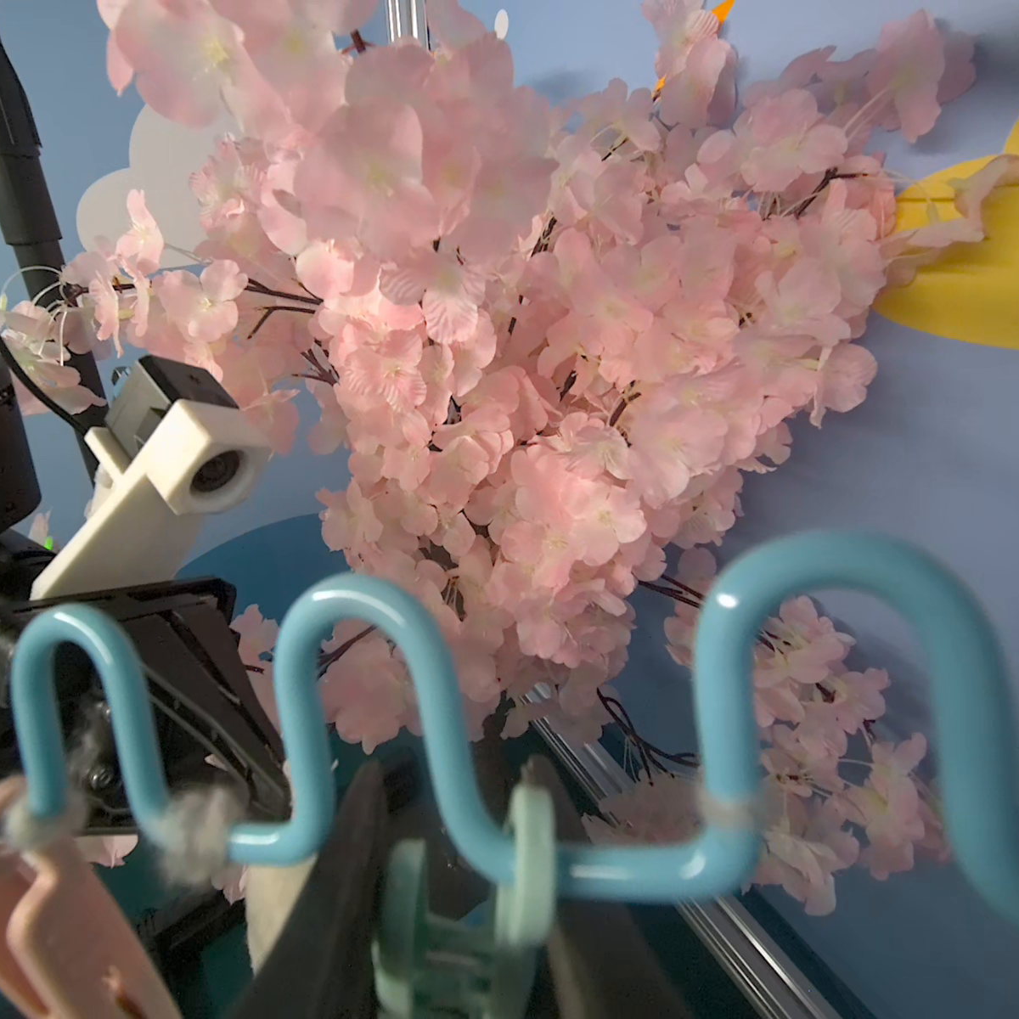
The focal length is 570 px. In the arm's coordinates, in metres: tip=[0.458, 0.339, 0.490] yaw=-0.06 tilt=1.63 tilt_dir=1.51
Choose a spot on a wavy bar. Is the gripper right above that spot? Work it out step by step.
Wavy bar: at (306, 714)
Spot straight below the gripper: (445, 801)
Offset right in the picture ≈ -0.021 m
Offset up in the picture ≈ 0.003 m
Picture right, in the arm's axes = (cos(yaw), sin(yaw)) = (cos(-0.06), sin(-0.06)) = (0.998, -0.060)
Picture up, in the arm's axes = (-sin(yaw), cos(yaw)) = (0.060, 0.998)
Move = offset right × picture right + offset up × picture up = -0.021 × (0.998, -0.060) + 0.003 × (0.060, 0.998) = (-0.021, 0.004) m
Goal = tip + move = (0.458, 0.339) + (-0.021, 0.004) = (0.437, 0.343) m
Distance to move = √((-0.021)² + 0.004²) = 0.021 m
Lined up (within 0.02 m)? 0.021 ≥ 0.02, so no
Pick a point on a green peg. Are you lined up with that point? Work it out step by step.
Green peg: at (454, 926)
Spot straight below the gripper: (445, 801)
Offset right in the picture ≈ 0.001 m
Offset up in the picture ≈ -0.022 m
Picture right, in the arm's axes = (cos(yaw), sin(yaw)) = (cos(-0.06), sin(-0.06)) = (0.998, -0.060)
Picture up, in the arm's axes = (-sin(yaw), cos(yaw)) = (0.060, 0.998)
Move = offset right × picture right + offset up × picture up = 0.001 × (0.998, -0.060) + (-0.022) × (0.060, 0.998) = (0.000, -0.022) m
Goal = tip + move = (0.458, 0.339) + (0.000, -0.022) = (0.458, 0.317) m
Distance to move = √(0.000² + (-0.022)²) = 0.022 m
Lined up (within 0.02 m)? 0.022 ≥ 0.02, so no
